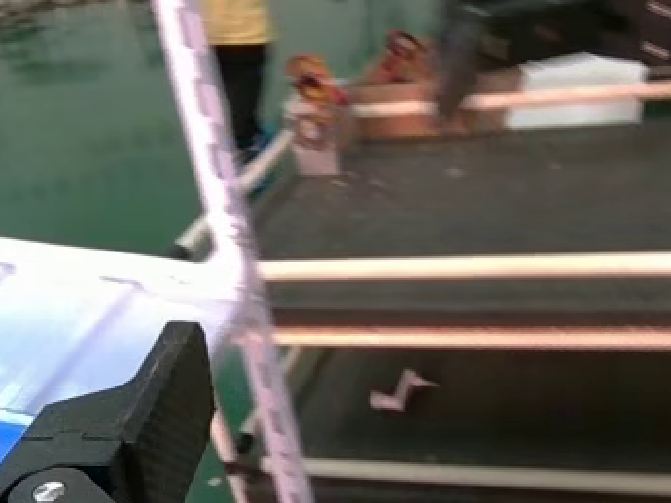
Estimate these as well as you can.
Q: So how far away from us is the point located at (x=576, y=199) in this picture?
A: 1.37 m.
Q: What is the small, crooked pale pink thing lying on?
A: It is lying on a dark, flat surface.
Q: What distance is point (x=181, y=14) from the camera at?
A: 0.58 m.
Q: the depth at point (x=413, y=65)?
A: 2.02 m.
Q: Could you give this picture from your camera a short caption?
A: Blurry view of dark surfaces with pale rails
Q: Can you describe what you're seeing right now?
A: I see a blurry view of dark, flat surfaces edged with pale bars, with boxes and red and yellow items towards the back, a person in a yellow top standing on a green floor, and a black gripper part in the corner.
